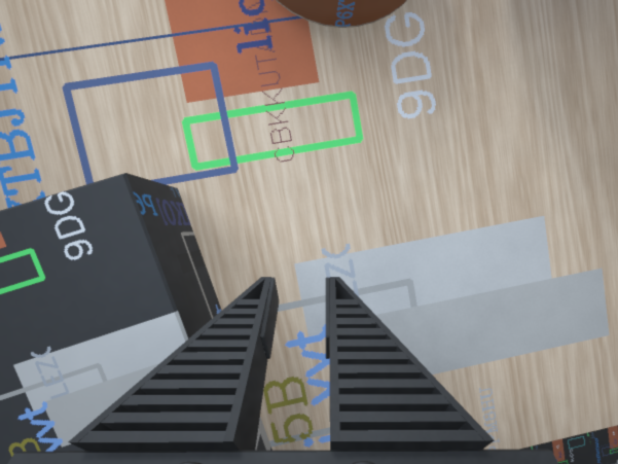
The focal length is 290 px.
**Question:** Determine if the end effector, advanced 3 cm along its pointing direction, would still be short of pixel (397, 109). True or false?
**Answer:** true

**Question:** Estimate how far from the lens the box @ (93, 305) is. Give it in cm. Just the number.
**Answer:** 9.3

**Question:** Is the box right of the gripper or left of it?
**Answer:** left

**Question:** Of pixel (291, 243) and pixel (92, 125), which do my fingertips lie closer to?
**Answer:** pixel (291, 243)

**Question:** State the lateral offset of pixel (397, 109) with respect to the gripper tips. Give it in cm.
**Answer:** right by 4.3

